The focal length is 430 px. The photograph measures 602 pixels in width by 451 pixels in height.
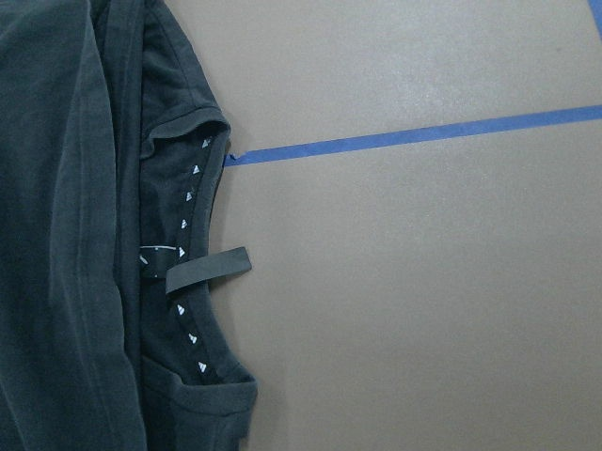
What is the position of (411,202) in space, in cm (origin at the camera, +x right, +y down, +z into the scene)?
(7.1, -1.4, 28.1)

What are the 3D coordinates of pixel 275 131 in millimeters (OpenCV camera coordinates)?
(-19, -67, 314)

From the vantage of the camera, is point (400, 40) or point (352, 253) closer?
point (352, 253)

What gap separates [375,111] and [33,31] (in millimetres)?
297

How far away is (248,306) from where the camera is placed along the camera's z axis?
10.84 inches

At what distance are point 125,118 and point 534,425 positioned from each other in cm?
32.7

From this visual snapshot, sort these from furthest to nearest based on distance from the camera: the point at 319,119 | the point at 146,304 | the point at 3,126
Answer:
1. the point at 3,126
2. the point at 319,119
3. the point at 146,304

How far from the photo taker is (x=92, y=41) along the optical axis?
32.2cm

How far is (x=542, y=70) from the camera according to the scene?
0.296 meters

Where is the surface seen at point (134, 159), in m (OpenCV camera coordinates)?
(-0.119, -0.046, 0.308)

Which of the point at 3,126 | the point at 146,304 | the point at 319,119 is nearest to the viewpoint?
the point at 146,304

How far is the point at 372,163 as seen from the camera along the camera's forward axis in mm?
293

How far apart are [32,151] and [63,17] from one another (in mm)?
128

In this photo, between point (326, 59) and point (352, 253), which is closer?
point (352, 253)

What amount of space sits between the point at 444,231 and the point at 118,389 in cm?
21.5

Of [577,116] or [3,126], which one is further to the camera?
[3,126]

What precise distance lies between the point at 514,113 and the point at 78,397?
0.328m

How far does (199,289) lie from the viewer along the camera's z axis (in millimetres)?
274

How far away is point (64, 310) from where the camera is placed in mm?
272

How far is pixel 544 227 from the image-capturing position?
26.3 centimetres

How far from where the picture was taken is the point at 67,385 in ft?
0.853

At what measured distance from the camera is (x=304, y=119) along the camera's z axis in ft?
1.025

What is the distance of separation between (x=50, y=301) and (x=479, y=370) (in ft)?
0.878
